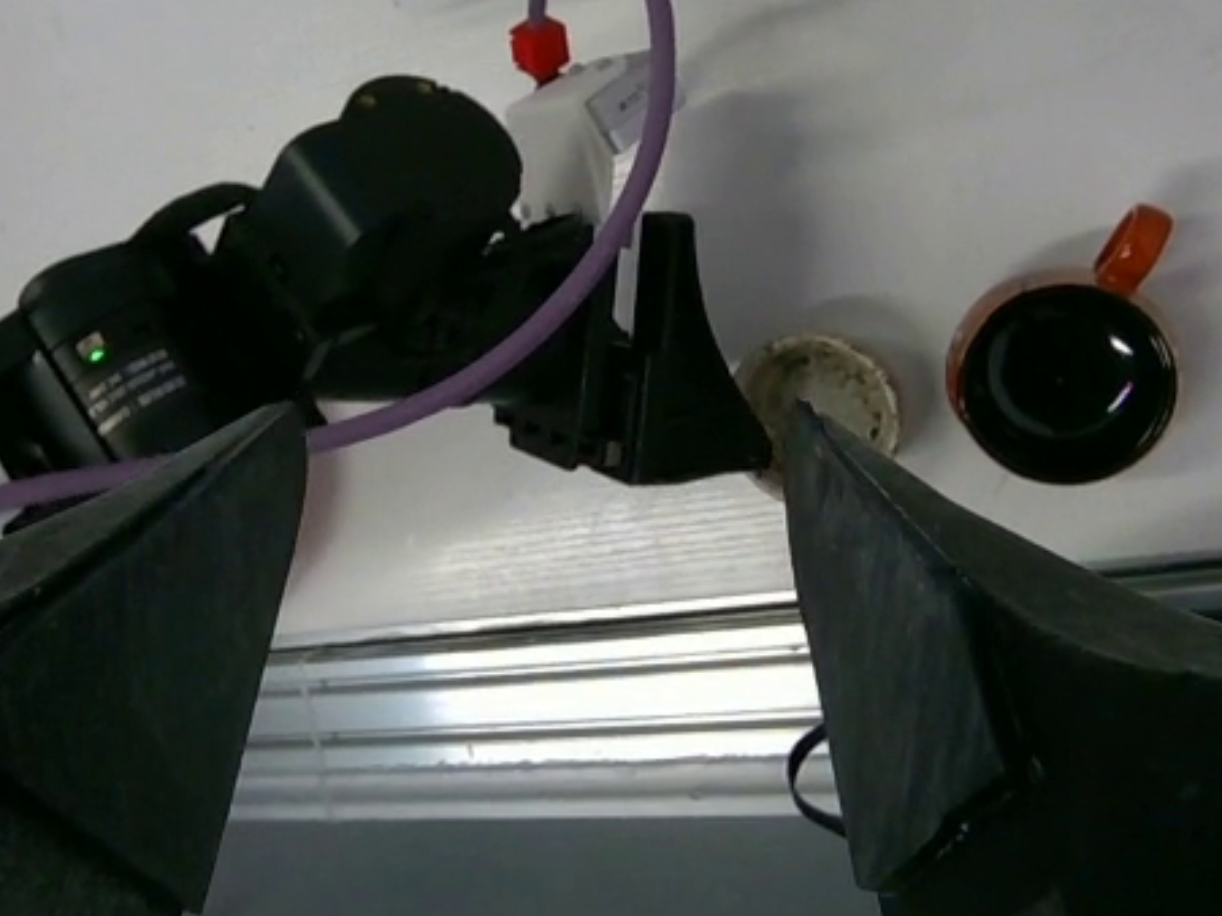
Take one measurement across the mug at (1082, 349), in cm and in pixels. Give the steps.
True size: about 7.2 cm
Edge pixels: (1040, 274), (1142, 453)
Size in pixels = sqrt((1142 - 1040)^2 + (453 - 274)^2) = 206 px
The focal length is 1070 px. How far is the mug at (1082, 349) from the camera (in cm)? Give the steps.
Distance = focal length * true size / size in pixels = 1070 * 7.2 / 206 = 37.4 cm
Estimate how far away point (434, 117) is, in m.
0.309
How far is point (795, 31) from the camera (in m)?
0.467
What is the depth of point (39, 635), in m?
0.079
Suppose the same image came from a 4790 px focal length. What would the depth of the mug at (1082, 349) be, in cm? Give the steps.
Distance = focal length * true size / size in pixels = 4790 * 7.2 / 206 = 167.4 cm
